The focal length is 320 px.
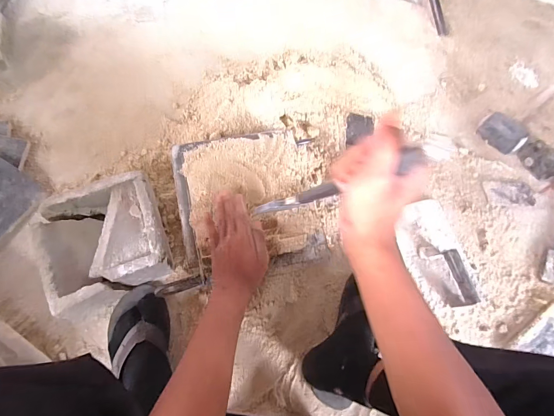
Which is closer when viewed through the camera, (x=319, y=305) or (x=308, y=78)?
(x=319, y=305)

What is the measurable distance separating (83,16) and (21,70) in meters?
0.21

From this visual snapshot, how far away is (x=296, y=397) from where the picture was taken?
1.939 ft

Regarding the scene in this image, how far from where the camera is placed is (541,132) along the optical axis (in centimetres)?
85.1

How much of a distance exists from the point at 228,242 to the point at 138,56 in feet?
1.96

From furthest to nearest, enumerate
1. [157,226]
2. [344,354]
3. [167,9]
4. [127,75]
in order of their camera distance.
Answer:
[167,9] → [127,75] → [157,226] → [344,354]

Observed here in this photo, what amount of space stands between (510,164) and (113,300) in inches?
37.35

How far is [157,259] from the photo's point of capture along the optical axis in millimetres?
544

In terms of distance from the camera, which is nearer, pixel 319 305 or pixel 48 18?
pixel 319 305

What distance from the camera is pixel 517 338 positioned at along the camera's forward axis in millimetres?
670

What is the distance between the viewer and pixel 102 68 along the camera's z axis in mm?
773

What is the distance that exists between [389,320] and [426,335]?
3.1cm

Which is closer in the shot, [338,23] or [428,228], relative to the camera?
[428,228]

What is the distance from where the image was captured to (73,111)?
728 mm

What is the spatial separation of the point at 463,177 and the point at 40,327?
0.96m

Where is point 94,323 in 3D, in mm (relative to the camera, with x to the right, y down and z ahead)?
(-343, 217, 587)

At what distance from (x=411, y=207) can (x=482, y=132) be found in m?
0.29

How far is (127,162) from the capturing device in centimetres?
70.0

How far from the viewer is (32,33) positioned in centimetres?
78.6

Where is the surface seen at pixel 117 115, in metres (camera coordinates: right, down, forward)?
(-0.377, -0.218, 0.736)

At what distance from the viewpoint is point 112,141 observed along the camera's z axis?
713mm

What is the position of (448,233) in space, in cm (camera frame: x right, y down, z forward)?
(37.0, 5.6, 73.0)

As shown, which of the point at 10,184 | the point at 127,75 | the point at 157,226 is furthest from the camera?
the point at 127,75
